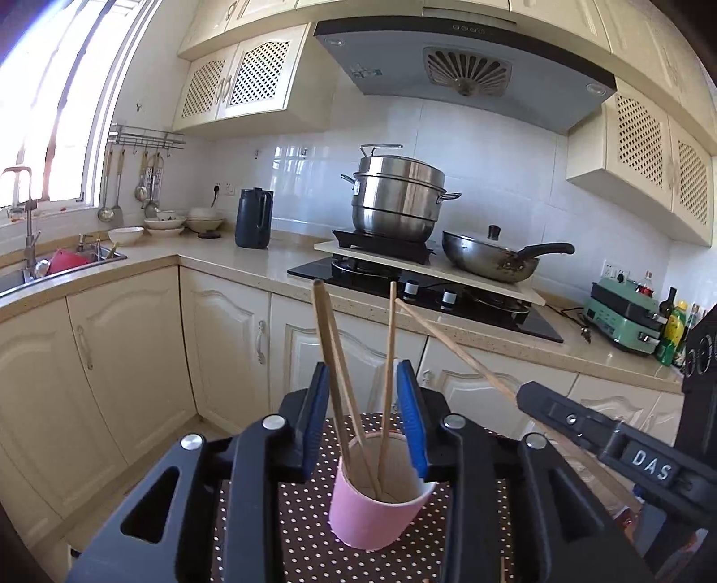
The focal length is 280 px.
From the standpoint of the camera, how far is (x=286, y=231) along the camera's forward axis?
1281 millimetres

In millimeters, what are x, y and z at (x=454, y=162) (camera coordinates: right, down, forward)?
(377, -553, 969)

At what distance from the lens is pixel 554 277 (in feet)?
3.15

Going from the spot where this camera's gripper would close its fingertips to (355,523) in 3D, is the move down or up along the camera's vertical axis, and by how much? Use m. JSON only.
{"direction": "down", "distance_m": 0.150}

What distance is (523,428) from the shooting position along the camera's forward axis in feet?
1.90

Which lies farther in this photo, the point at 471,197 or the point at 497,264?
the point at 471,197

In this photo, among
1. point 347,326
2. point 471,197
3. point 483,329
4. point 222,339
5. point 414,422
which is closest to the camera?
point 414,422

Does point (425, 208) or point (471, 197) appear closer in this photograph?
point (425, 208)

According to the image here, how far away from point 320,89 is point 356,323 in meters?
1.00

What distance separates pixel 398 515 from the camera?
160 millimetres

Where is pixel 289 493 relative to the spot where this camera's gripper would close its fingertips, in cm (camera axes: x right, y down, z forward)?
(-7.9, 18.0, 11.4)

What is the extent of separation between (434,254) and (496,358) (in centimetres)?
52.3

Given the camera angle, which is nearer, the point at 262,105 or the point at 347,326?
the point at 347,326

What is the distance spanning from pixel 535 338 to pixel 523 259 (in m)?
0.20

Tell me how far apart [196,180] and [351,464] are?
161.5cm

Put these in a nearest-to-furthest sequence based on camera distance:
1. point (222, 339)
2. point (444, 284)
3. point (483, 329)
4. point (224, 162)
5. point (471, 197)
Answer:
point (483, 329)
point (444, 284)
point (222, 339)
point (471, 197)
point (224, 162)

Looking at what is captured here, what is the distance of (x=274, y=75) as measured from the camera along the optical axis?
30.06 inches

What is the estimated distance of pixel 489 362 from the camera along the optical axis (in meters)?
0.57

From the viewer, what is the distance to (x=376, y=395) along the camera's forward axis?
0.68 m

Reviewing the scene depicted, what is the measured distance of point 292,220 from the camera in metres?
1.26

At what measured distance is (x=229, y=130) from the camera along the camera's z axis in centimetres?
106.3

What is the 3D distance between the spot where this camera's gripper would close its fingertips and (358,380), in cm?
58.0

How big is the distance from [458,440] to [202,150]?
67.50 inches

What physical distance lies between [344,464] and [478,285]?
23.28 inches

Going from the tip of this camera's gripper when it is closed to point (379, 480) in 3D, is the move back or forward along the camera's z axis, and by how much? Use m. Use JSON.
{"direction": "forward", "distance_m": 0.077}

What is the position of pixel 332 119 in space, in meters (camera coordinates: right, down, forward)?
(-0.130, -0.817, 1.057)

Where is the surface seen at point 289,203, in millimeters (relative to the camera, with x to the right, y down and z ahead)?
(-347, -465, 1248)
